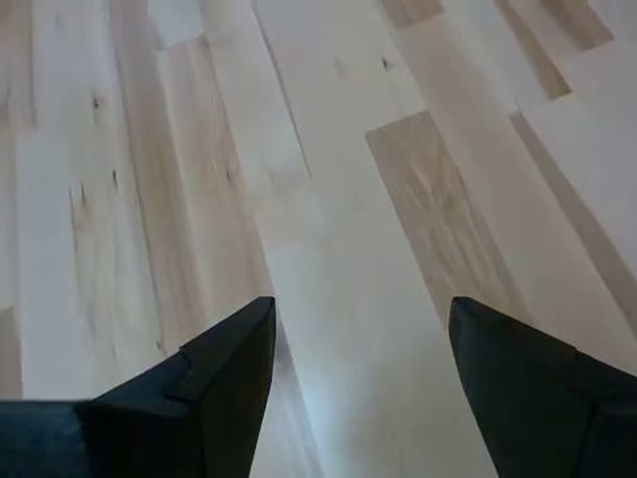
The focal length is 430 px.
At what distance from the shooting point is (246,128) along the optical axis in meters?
0.312

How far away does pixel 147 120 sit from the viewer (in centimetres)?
33.4

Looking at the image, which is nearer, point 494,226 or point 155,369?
point 155,369

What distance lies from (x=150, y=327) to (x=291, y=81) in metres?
0.198

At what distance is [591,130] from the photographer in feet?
0.852

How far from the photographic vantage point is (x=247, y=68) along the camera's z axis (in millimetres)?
332

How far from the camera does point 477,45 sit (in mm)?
297

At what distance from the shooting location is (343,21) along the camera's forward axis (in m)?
0.329

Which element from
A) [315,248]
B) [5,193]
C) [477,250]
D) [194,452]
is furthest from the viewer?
[5,193]

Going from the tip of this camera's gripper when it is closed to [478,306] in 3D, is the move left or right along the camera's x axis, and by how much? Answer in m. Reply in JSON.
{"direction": "right", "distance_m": 0.026}

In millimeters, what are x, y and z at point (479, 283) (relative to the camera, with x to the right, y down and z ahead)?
(92, 25, 243)

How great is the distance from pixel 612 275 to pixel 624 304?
0.016 m

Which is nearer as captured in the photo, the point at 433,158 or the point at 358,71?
the point at 433,158

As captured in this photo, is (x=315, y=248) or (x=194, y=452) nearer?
(x=194, y=452)

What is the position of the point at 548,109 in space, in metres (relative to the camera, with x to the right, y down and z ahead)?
(0.147, -0.083, 0.270)

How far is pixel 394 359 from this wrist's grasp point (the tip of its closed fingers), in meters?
0.140

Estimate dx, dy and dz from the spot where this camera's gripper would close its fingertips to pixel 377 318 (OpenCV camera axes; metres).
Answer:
(0.022, 0.025, 0.138)

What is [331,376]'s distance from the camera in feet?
0.792

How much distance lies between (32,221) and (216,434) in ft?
1.075

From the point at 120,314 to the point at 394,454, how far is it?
0.625 ft

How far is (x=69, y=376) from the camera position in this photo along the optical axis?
0.273 m

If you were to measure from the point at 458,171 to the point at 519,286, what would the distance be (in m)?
0.079

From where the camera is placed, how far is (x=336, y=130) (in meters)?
0.296

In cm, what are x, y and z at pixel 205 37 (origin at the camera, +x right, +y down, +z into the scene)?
(-9.2, -16.4, 35.2)

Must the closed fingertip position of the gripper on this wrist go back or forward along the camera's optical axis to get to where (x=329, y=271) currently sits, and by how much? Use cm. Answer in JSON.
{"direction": "forward", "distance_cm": 15.4}

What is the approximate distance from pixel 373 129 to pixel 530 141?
99mm

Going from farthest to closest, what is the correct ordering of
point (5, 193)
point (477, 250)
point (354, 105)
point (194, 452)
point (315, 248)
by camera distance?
1. point (5, 193)
2. point (354, 105)
3. point (315, 248)
4. point (477, 250)
5. point (194, 452)
